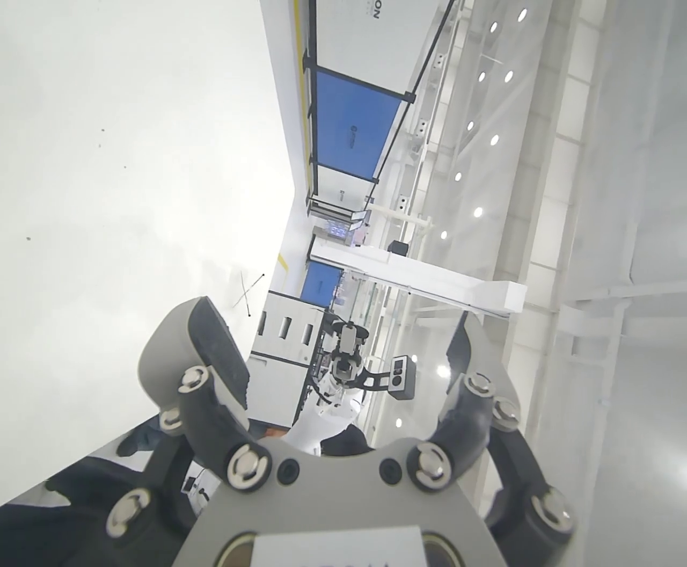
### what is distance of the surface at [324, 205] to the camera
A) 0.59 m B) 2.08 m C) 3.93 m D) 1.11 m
C

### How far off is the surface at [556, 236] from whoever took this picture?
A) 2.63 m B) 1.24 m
A

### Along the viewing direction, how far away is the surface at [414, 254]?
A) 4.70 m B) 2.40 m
A

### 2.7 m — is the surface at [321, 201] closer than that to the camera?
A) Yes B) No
B

